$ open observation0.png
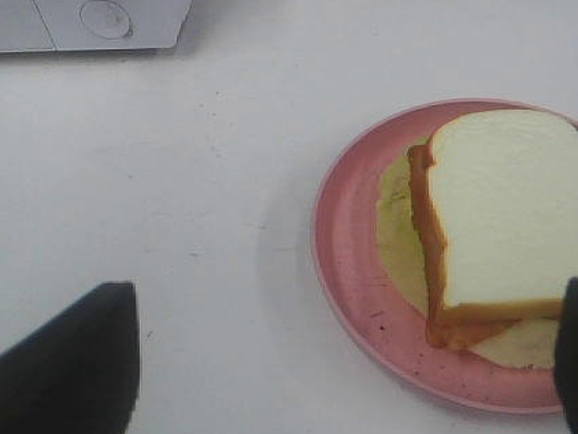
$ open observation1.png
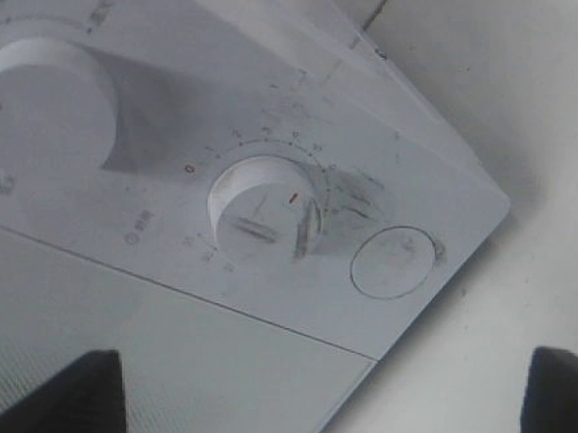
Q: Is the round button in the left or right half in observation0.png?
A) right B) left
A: B
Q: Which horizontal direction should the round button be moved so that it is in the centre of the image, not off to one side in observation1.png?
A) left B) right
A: A
